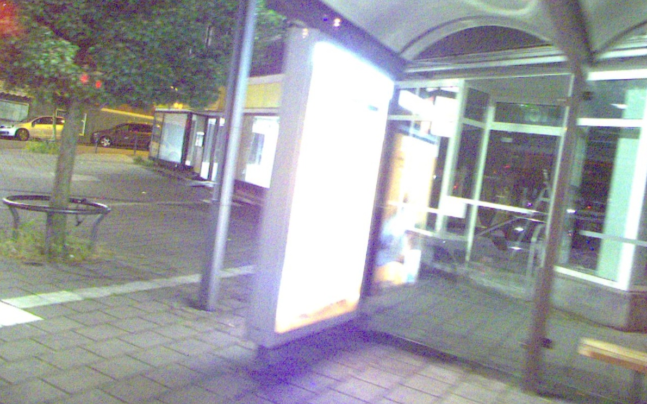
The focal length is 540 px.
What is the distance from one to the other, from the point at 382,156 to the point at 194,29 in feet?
10.1

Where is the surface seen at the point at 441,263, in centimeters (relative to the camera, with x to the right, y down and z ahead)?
(188, 95, 867)

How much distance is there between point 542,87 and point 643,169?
1.94 metres

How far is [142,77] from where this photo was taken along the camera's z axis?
609 cm

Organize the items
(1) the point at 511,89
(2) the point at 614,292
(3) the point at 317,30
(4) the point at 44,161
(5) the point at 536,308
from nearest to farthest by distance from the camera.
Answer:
(3) the point at 317,30
(2) the point at 614,292
(5) the point at 536,308
(1) the point at 511,89
(4) the point at 44,161

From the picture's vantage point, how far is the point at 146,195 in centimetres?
1319

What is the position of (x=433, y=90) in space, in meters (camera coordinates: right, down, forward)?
(1.97, -1.93, 9.61)

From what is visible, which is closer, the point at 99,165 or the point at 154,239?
the point at 154,239

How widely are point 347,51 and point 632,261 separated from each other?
4638 mm

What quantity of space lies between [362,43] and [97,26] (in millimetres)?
3721

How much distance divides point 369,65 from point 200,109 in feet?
11.1

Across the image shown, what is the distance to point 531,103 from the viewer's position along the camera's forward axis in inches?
343

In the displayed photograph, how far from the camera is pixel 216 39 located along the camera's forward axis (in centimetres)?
667

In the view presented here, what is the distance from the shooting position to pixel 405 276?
770 centimetres

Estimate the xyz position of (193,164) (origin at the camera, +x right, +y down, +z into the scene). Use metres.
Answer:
(-4.72, -1.32, 19.38)

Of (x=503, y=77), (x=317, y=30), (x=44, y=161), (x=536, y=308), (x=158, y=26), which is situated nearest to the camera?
(x=317, y=30)

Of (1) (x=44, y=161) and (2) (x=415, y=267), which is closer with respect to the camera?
(2) (x=415, y=267)

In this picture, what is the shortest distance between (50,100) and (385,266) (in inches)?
157

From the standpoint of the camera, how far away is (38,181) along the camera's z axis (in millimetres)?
13340

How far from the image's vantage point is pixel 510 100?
29.2ft

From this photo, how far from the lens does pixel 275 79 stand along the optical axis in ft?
45.8

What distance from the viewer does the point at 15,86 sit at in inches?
225

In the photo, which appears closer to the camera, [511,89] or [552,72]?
[552,72]
